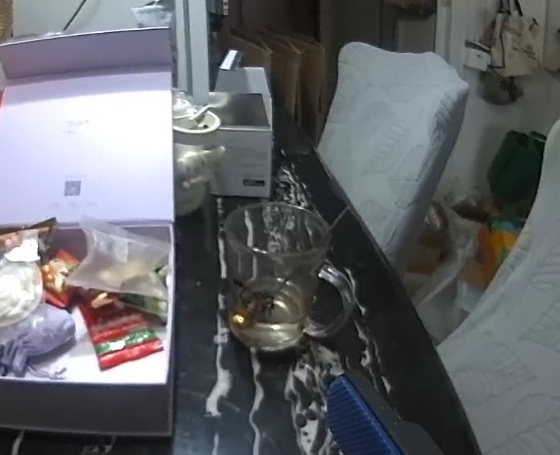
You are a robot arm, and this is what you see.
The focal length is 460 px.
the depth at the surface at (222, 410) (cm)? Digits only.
33.7
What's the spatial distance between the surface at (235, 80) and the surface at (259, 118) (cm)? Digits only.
6.3
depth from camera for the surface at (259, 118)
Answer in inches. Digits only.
24.2
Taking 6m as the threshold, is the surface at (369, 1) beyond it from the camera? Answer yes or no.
no
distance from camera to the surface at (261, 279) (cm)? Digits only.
35.6
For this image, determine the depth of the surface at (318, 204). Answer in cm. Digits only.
67.2
